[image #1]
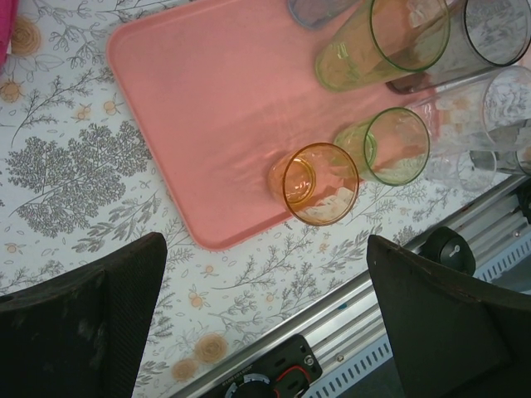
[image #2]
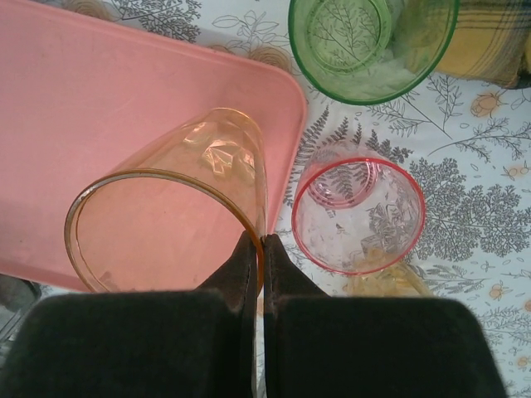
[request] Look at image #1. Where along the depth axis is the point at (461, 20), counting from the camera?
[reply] approximately 29.2 cm
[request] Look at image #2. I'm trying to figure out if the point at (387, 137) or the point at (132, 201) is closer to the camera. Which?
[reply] the point at (132, 201)
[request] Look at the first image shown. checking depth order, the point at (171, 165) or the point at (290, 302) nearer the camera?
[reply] the point at (171, 165)
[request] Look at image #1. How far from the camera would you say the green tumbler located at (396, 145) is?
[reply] approximately 40.9 cm
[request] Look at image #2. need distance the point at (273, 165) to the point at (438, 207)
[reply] approximately 15.5 cm
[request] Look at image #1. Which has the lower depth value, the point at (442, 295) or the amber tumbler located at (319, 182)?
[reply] the point at (442, 295)
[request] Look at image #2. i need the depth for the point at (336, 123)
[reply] approximately 27.2 cm
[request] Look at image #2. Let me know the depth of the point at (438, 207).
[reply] approximately 29.5 cm
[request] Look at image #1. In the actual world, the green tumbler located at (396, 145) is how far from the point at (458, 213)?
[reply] approximately 17.7 cm
